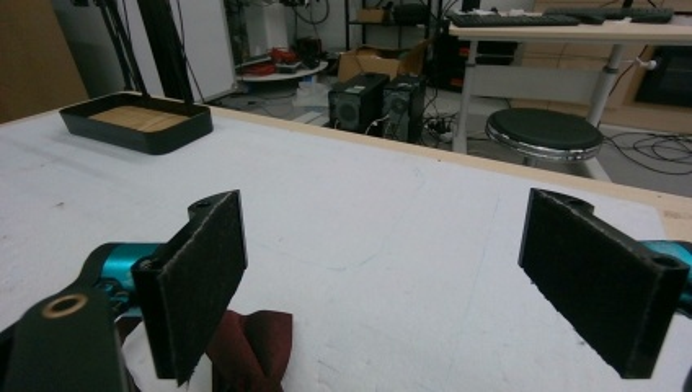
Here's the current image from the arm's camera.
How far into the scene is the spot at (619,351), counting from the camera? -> From where the picture was taken, the spot at (619,351) is about 0.07 meters away.
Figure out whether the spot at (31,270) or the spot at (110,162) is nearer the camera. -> For the spot at (110,162) versus the spot at (31,270), closer to the camera is the spot at (31,270).
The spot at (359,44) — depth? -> From the lens, the spot at (359,44) is about 3.39 meters away.
